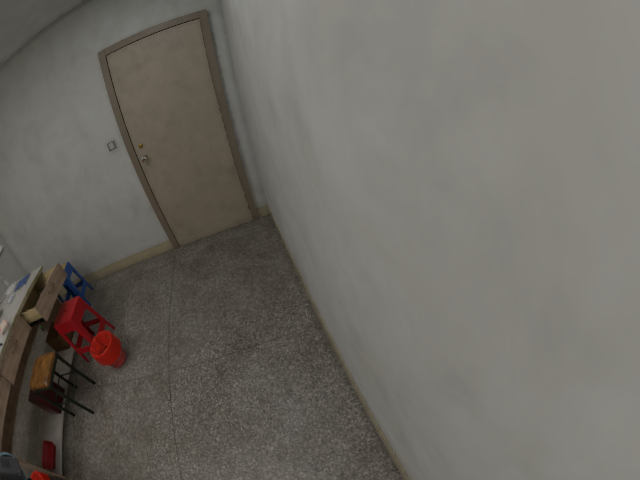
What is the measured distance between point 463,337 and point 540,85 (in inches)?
10.09

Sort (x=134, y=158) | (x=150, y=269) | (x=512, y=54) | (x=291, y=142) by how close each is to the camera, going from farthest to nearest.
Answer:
(x=150, y=269) > (x=134, y=158) > (x=291, y=142) > (x=512, y=54)

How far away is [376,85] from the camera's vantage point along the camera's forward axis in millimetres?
244

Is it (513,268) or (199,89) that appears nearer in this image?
(513,268)

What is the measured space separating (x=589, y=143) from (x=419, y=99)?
0.501ft

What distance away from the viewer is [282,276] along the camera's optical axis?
1.903 m

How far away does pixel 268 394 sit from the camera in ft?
3.929

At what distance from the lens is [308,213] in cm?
81.9

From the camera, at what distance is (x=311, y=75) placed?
1.294 feet

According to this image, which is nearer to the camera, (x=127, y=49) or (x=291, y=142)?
(x=291, y=142)

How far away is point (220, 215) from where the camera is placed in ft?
7.911

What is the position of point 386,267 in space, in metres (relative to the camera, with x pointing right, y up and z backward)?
(0.105, -0.044, -0.393)

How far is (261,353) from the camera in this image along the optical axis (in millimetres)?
1409

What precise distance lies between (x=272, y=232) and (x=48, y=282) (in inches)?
80.35

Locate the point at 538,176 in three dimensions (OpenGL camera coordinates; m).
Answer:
(0.139, 0.040, -0.116)

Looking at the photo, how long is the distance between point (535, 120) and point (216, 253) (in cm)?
240.3

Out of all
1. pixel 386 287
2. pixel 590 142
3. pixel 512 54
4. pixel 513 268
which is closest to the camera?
pixel 590 142

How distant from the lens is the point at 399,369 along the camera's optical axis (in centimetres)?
47.5

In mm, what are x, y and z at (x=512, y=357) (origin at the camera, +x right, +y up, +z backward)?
(179, -109, -172)

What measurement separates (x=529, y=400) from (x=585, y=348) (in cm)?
9.6

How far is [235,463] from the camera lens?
34.69 inches

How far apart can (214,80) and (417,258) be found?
7.100ft
